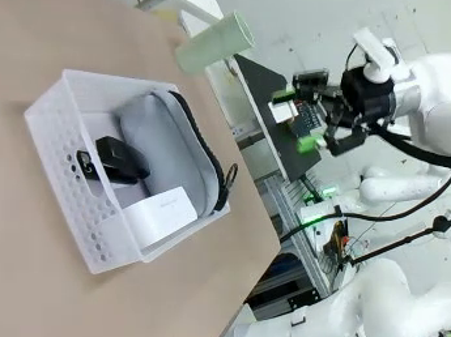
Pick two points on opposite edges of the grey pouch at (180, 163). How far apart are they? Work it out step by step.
True span: about 19.3 cm
Opposite edges: (133, 101), (216, 209)
Apparent span = sqrt((216 - 133)^2 + (209 - 101)^2) = 136 px
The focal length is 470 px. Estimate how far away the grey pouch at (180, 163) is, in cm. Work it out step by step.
Depth = focal length * true span / apparent span = 470 * 19.3 / 136 = 66.7 cm
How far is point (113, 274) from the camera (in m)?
0.513
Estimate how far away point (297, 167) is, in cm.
223.2
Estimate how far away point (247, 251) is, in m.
0.933
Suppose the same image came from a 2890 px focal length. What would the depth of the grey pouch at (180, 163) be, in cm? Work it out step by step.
Depth = focal length * true span / apparent span = 2890 * 19.3 / 136 = 410.1 cm
